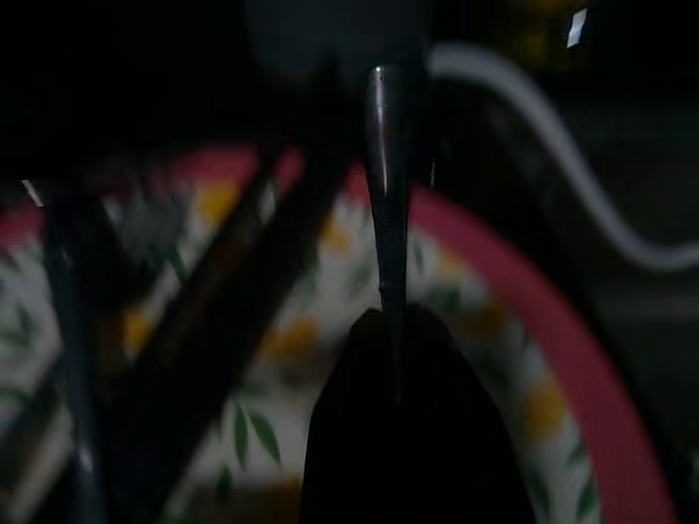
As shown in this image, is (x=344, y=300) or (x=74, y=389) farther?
(x=344, y=300)

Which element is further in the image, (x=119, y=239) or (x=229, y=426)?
(x=119, y=239)

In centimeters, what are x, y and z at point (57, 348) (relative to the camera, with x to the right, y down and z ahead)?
(-8.6, 2.5, 12.8)

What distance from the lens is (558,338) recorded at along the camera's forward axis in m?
0.14

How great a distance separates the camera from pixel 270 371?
13.1cm

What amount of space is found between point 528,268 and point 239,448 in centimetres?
10.5

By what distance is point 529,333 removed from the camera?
0.451 ft

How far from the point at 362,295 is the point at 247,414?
5.2 cm

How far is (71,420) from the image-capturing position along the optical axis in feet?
0.37

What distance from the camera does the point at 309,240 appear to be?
15.7cm

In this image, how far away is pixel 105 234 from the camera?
14.9 cm

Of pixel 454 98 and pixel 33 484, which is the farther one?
pixel 454 98

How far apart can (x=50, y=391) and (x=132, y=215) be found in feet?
0.20

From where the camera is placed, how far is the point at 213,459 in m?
0.11

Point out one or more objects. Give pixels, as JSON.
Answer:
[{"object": "slim dark metal utensil handle", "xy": [386, 186]}]

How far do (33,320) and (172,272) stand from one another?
1.64 inches

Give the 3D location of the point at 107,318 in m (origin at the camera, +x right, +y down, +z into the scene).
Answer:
(-0.074, 0.017, 0.131)

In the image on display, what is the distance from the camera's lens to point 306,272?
15.2 centimetres
